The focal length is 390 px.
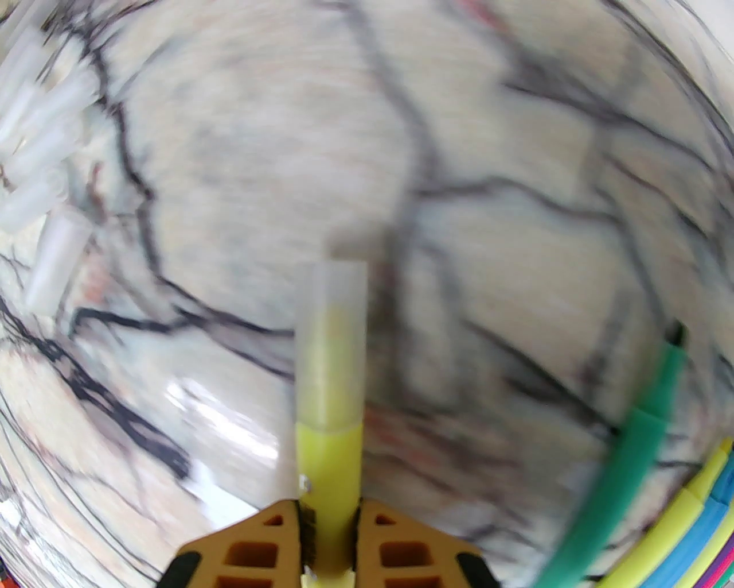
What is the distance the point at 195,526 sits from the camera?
106 millimetres

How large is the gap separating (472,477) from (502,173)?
3.11 inches

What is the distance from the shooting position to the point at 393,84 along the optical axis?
87mm

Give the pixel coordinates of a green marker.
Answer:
(648, 436)

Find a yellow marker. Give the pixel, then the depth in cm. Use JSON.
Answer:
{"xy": [329, 459], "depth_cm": 7.8}

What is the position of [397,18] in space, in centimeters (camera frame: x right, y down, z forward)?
(1.9, -7.8, 8.5)

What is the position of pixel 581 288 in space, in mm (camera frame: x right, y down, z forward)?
(64, -2, 83)

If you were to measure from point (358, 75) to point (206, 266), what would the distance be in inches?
2.54

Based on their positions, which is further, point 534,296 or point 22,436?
point 22,436

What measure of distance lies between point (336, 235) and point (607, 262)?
7.3 cm

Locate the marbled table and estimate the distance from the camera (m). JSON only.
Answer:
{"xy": [516, 143], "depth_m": 0.083}

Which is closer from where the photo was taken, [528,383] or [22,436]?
[528,383]

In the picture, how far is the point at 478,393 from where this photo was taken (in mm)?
89

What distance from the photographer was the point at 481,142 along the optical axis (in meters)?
0.085

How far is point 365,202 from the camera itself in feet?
0.296

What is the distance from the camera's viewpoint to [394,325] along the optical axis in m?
0.091

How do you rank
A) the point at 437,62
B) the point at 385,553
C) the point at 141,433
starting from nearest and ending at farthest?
the point at 385,553 → the point at 437,62 → the point at 141,433

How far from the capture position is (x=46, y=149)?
98mm

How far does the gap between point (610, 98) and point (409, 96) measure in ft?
0.208

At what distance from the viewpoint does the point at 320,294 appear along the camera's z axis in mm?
82
